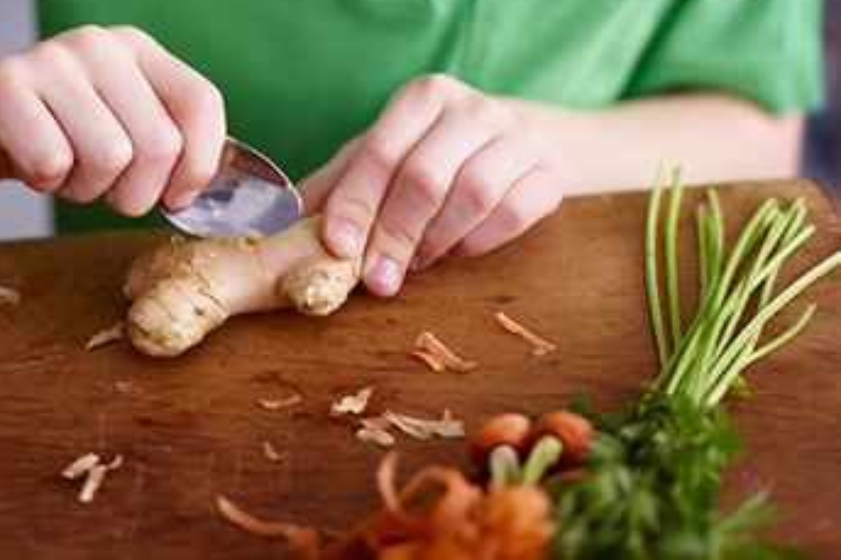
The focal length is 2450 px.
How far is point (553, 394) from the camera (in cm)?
94.2
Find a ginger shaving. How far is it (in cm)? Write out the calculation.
Location: (429, 426)
Opposite edges: (385, 416), (465, 429)
Size in the image = √((465 − 385)² + (429 − 416)²) = 81 px
True size ≈ 3.1 cm
Distance = focal length × true size / size in the image = 2450 × 3.1 / 81 = 93.8 cm
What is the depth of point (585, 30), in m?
1.219
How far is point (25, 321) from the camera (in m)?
0.994
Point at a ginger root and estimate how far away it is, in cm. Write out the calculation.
Location: (231, 284)
Opposite edges: (130, 306), (358, 262)
Size in the image = √((358 − 130)² + (306 − 262)²) = 232 px
True size ≈ 9.3 cm
Distance = focal length × true size / size in the image = 2450 × 9.3 / 232 = 98.2 cm
